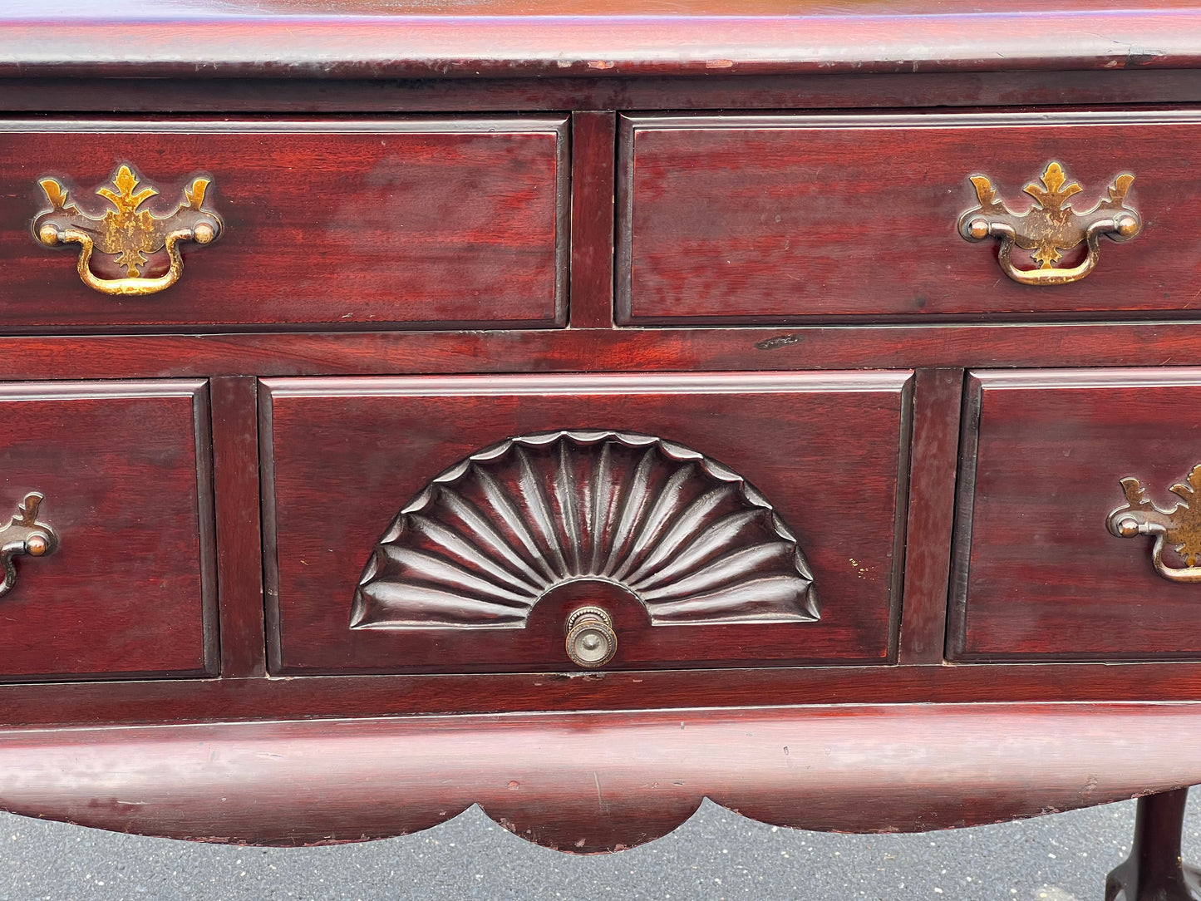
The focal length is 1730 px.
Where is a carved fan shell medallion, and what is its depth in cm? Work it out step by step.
Location: (585, 534)
Opposite edges: (376, 545), (790, 534)
Apparent span = √((790 - 376)² + (545 - 534)²) = 414 px
Actual span ≈ 22.7 cm
Depth = focal length × actual span / apparent span = 1730 × 22.7 / 414 = 94.9 cm
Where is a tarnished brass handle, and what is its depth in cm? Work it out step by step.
Location: (127, 231)
Opposite edges: (34, 228), (219, 233)
Apparent span = √((219 - 34)² + (233 - 228)²) = 185 px
Actual span ≈ 9.3 cm
Depth = focal length × actual span / apparent span = 1730 × 9.3 / 185 = 87.0 cm
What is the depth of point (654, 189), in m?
0.886
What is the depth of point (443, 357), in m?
0.912
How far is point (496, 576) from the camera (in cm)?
95.0
